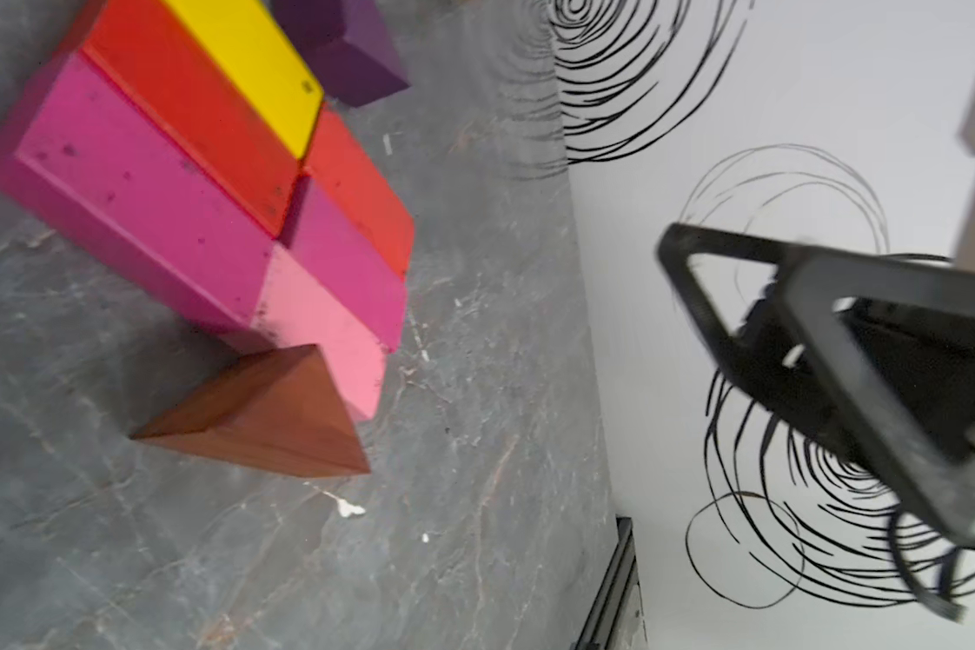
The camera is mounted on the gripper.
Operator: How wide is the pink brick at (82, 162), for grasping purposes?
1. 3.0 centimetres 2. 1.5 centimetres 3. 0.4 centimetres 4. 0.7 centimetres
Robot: 1. 3.0 centimetres
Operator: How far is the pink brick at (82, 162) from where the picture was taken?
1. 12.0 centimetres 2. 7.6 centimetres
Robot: 1. 12.0 centimetres
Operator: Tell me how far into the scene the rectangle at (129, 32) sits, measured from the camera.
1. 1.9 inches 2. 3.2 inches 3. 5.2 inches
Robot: 3. 5.2 inches
